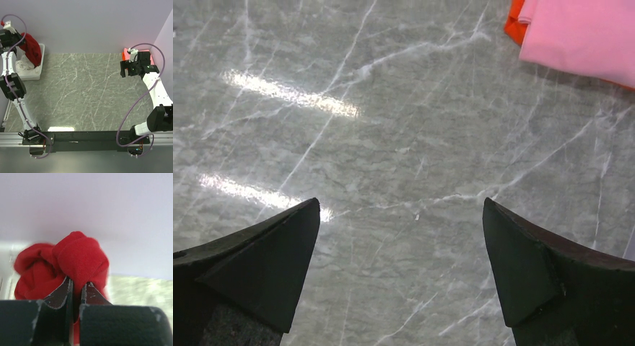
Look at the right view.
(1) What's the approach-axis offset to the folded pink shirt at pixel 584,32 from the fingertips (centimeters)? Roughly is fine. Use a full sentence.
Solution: Measured along the approach axis, the fingertips are short of the folded pink shirt at pixel 584,32 by 20 cm.
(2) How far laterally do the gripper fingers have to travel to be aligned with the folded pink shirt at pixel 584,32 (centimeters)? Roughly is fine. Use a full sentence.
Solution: Laterally, the folded pink shirt at pixel 584,32 lies away from the gripper tips by 17 cm to the right.
